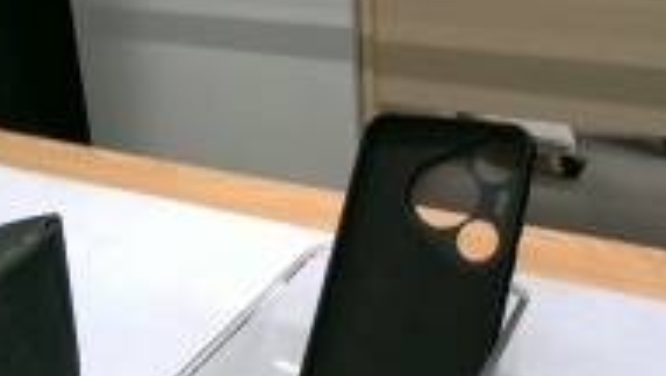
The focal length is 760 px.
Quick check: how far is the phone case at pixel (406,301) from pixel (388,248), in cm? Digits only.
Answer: 2.4
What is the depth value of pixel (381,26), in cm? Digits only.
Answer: 157.8
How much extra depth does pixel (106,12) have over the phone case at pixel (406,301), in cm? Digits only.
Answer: 154.4
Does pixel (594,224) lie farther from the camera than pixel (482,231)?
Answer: Yes
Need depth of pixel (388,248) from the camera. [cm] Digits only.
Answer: 32.5
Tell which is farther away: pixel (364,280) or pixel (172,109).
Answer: pixel (172,109)
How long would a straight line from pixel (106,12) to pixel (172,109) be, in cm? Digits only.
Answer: 28.1
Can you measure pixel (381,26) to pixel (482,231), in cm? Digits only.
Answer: 131.3
